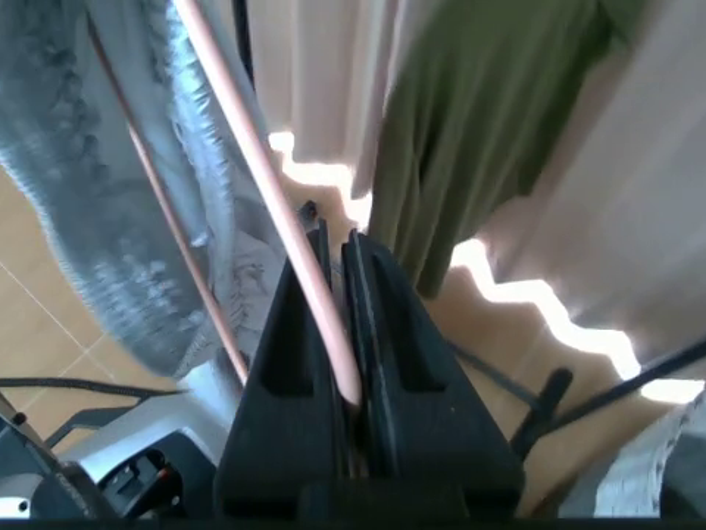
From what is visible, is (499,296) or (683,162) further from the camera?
(499,296)

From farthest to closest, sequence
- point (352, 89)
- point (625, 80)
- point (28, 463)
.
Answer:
point (352, 89) → point (625, 80) → point (28, 463)

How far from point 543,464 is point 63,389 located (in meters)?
1.046

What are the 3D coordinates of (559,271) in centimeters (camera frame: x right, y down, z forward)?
(46.0, 1.5, 112.6)

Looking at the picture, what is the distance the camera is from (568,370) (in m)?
1.090

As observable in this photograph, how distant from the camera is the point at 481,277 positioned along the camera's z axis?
1191mm

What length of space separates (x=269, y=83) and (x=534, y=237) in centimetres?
73.1

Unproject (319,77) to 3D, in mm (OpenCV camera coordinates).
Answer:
(-76, -412, 1046)

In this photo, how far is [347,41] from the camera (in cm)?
92.9

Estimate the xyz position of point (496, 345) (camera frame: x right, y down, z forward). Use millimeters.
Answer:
(320, 183, 1121)

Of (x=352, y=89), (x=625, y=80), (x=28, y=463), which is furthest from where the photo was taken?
(x=352, y=89)

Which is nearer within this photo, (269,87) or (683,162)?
(683,162)

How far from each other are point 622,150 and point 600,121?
0.064 m

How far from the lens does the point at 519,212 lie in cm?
104.7

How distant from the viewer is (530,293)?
46.27 inches

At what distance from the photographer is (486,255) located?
122.3 cm

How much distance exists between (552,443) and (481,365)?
203 mm

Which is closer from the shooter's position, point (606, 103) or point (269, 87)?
point (606, 103)

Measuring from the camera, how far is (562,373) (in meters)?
1.075

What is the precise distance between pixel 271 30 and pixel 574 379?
1013mm

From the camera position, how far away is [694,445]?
795 millimetres

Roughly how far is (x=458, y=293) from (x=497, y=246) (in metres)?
0.146

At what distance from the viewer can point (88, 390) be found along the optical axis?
3.375ft
